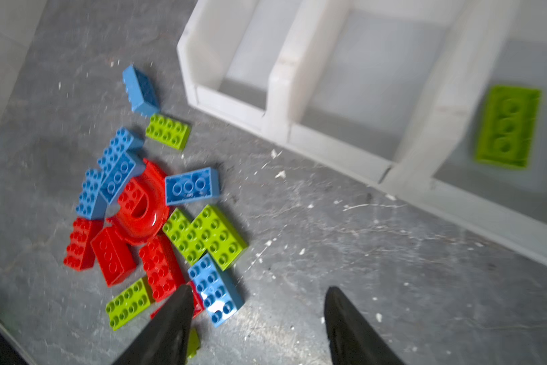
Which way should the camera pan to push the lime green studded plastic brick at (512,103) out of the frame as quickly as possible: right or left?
Left
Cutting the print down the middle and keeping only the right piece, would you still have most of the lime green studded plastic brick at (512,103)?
Yes
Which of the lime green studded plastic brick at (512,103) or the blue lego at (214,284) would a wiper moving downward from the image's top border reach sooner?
The lime green studded plastic brick
